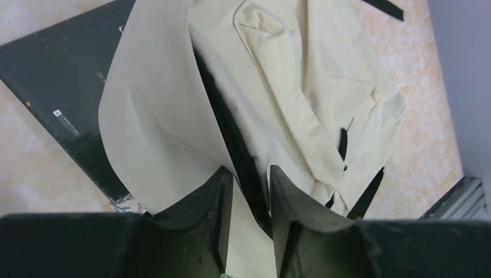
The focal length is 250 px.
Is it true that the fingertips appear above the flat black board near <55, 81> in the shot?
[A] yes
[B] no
B
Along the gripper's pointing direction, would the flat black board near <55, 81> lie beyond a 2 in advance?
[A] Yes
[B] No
A
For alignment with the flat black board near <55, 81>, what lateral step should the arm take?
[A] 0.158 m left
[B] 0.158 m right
A
